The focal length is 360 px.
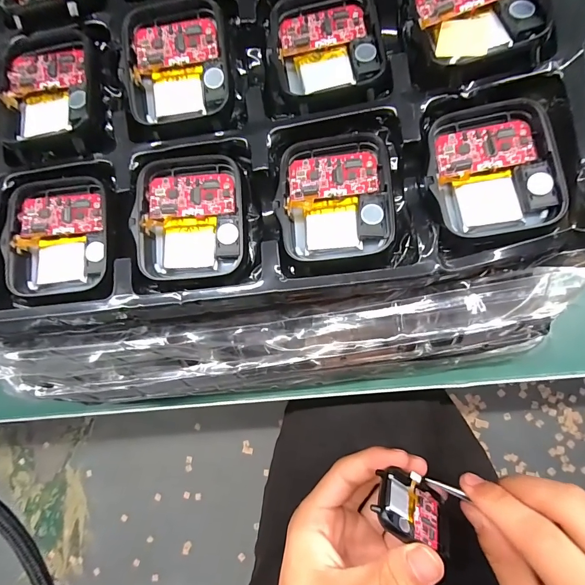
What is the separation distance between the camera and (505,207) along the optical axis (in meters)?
0.113

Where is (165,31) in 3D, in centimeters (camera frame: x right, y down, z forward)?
(-4.6, -9.4, 13.9)

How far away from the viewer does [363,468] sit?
0.212m

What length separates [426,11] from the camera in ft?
0.401

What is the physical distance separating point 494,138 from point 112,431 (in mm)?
1084

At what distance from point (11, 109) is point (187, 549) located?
1.021 m

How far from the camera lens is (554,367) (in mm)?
190

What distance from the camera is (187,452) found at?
0.923 m

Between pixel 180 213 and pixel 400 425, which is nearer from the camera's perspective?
pixel 180 213

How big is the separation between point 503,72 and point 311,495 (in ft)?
0.758

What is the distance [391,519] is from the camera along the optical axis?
0.180 meters

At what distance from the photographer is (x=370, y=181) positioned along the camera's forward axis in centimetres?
12.2

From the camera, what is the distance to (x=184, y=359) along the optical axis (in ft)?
0.523

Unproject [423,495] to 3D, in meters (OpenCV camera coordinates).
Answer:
(0.078, 0.120, 0.202)

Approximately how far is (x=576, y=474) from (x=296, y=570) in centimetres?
90.5

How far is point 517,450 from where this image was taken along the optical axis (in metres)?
0.802

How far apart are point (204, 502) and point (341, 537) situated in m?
0.809

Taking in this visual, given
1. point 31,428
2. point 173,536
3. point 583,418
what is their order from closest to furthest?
point 583,418 < point 173,536 < point 31,428

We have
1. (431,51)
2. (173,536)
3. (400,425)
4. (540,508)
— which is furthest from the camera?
(173,536)

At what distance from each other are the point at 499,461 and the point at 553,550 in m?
0.799

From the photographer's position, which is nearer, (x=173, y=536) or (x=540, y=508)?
(x=540, y=508)

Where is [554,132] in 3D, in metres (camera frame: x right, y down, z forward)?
(0.080, -0.048, 0.109)

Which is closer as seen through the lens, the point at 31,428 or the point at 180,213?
the point at 180,213
